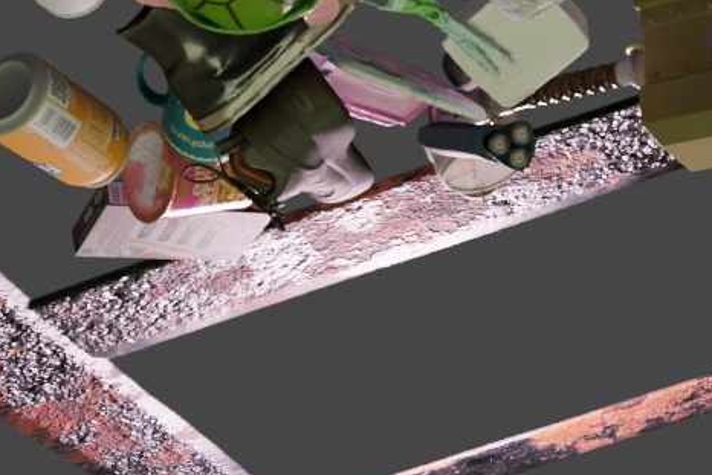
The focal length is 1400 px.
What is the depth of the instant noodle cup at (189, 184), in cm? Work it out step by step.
Edges: (134, 129), (243, 209)
Real size ≈ 13.1 cm
Apparent size = √((243 - 134)² + (209 - 129)²) = 135 px
Distance from the camera = focal length × real size / apparent size = 1400 × 13.1 / 135 = 135.9 cm
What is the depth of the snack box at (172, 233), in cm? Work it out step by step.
Edges: (78, 218), (266, 227)
Real size ≈ 19.8 cm
Apparent size = √((266 - 78)² + (227 - 218)²) = 188 px
Distance from the camera = focal length × real size / apparent size = 1400 × 19.8 / 188 = 147.4 cm
